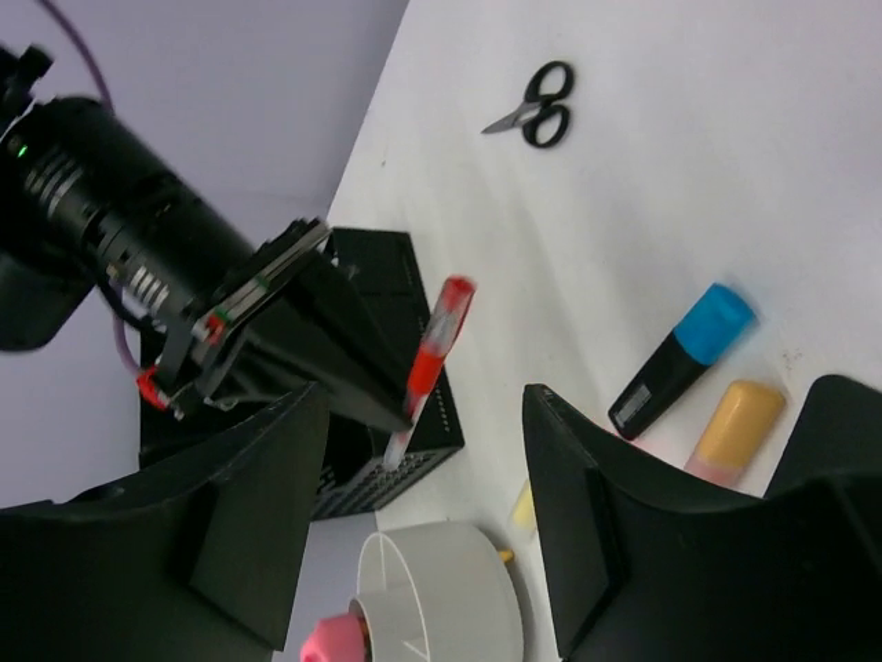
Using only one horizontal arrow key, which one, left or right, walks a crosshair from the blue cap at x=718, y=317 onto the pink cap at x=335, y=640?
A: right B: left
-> B: left
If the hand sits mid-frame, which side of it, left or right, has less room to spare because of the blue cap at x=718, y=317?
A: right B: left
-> A: right
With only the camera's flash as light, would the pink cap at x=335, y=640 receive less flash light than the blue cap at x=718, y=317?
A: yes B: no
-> A: yes
